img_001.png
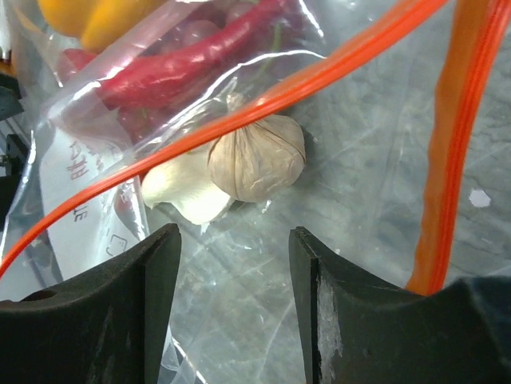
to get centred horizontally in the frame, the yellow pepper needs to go right.
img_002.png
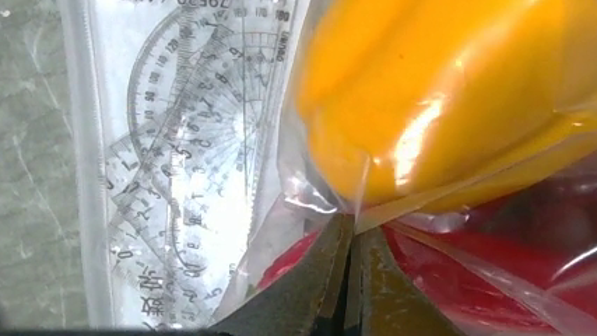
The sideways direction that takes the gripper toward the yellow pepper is right.
